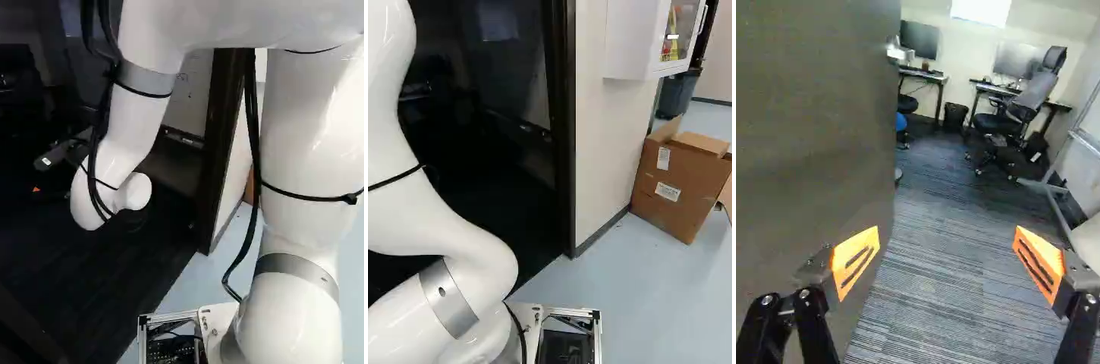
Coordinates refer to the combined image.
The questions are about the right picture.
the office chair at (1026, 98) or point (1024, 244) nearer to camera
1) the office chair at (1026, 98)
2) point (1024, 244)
2

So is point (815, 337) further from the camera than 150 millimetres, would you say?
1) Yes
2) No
2

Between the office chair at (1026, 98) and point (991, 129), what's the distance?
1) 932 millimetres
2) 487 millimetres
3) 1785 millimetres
2

